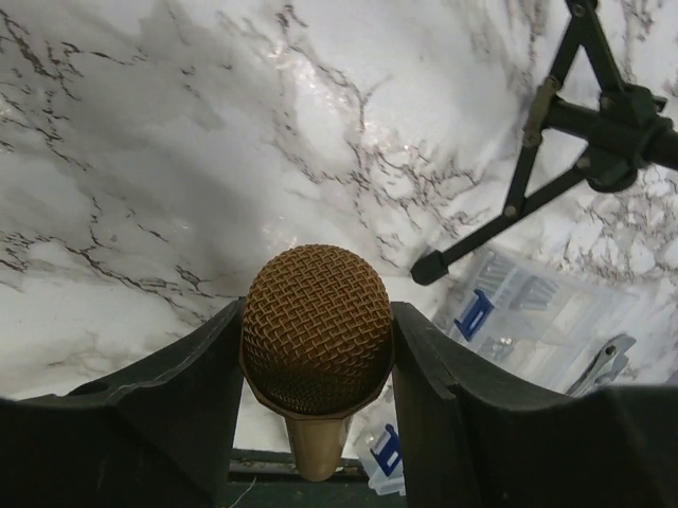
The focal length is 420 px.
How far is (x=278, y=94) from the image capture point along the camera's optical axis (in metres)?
0.16

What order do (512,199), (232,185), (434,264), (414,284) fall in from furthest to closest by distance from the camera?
(414,284) > (434,264) > (512,199) > (232,185)

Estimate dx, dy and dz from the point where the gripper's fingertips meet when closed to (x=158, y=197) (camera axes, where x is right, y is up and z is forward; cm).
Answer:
(-6.6, 4.3, 1.4)

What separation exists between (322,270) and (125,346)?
125mm

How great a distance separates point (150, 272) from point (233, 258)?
0.117 ft

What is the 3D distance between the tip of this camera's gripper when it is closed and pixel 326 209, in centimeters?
6.9

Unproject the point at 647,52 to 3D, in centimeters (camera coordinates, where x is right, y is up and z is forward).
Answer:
(18.7, 12.6, 25.1)

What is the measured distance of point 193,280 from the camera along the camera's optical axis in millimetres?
189

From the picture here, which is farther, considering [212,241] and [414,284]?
[414,284]

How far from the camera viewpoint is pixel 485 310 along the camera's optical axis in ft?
0.80

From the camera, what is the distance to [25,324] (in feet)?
0.54

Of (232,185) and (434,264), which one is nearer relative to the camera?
(232,185)

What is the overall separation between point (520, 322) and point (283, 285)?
279 mm

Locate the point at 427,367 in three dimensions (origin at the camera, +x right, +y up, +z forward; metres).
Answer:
(0.016, -0.021, 0.079)

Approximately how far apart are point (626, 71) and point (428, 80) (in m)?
0.15

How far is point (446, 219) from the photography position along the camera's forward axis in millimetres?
245

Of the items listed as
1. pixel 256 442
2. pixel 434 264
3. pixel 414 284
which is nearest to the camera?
pixel 256 442

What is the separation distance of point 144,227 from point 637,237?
406mm

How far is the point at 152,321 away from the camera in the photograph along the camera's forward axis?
190 millimetres

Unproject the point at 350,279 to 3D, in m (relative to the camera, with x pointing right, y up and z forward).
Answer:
(0.002, -0.006, 0.119)

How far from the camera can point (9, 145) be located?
133 millimetres

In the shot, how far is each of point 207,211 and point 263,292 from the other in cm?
7.5

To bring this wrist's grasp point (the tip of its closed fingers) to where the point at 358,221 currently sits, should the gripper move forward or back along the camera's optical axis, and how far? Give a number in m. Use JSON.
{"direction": "forward", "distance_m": 0.066}

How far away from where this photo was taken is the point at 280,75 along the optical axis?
16.0 centimetres

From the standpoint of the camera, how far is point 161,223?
0.17 m

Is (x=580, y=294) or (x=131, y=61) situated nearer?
(x=131, y=61)

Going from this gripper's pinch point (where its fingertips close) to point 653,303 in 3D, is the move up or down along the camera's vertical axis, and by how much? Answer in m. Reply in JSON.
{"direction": "down", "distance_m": 0.033}
